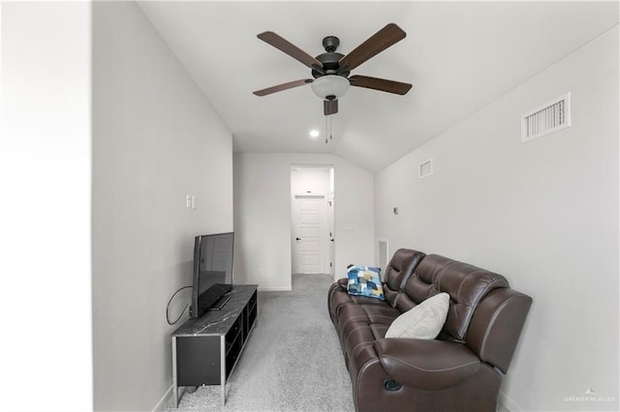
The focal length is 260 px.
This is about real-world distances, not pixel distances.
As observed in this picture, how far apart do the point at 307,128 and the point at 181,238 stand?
2383 millimetres

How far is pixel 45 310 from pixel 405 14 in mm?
2540

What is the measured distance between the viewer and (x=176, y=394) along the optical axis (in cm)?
193

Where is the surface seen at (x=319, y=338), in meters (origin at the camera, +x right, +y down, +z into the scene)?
(0.10, 1.50, 3.01)

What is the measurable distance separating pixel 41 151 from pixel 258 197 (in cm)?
392

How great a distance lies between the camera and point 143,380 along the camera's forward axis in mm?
1655

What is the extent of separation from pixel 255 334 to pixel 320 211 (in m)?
3.97

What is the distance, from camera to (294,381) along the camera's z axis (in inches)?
87.5

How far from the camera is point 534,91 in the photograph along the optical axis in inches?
66.2

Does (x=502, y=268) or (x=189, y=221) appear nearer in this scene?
(x=502, y=268)

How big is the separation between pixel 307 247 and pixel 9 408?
563 cm

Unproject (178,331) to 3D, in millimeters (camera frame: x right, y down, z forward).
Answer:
(-974, 931, 1963)

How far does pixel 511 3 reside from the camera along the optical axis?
1.36 metres

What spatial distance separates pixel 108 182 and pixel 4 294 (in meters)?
0.68

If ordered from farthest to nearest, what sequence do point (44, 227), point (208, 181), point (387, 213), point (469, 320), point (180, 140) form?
point (387, 213)
point (208, 181)
point (180, 140)
point (469, 320)
point (44, 227)

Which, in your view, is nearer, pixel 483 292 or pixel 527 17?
pixel 527 17

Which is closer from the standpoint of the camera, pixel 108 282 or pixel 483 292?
pixel 108 282

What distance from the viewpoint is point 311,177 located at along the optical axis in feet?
22.0

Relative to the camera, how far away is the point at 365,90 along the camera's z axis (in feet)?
8.86

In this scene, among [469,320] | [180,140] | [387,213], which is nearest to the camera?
[469,320]

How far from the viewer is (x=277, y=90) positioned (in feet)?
6.43

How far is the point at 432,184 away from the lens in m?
3.05

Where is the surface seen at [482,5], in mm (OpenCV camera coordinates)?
(926, -1076, 1416)
